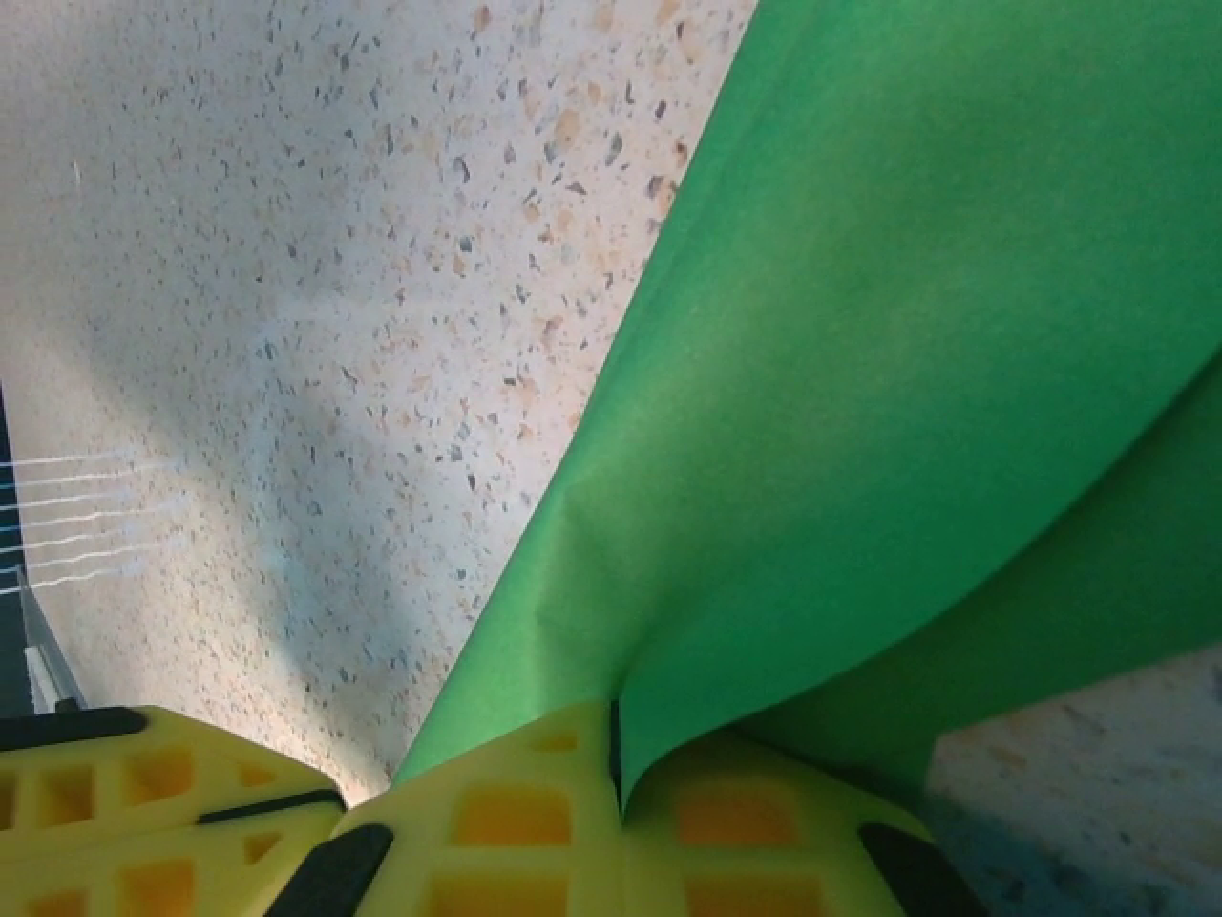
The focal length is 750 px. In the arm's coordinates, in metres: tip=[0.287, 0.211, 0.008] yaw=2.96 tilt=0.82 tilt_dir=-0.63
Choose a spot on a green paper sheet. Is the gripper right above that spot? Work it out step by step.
Green paper sheet: at (930, 285)
Spot straight below the gripper: (644, 733)
Gap right in the picture ~ 0.038 m
Gap up in the picture ~ 0.053 m
Picture right, in the arm's axes = (cos(yaw), sin(yaw)) = (cos(2.96), sin(2.96)) = (-0.984, 0.181)
Picture up, in the arm's axes = (-sin(yaw), cos(yaw)) = (-0.181, -0.984)
Move = gap right * picture right + gap up * picture up = 0.038 * (-0.984, 0.181) + 0.053 * (-0.181, -0.984) = (-0.047, -0.045) m
Goal = tip + move = (0.287, 0.211) + (-0.047, -0.045) = (0.240, 0.166) m
Distance to move = sqrt((-0.047)**2 + (-0.045)**2) = 0.065 m
Lined up (within 0.02 m)? 0.065 >= 0.02, so no
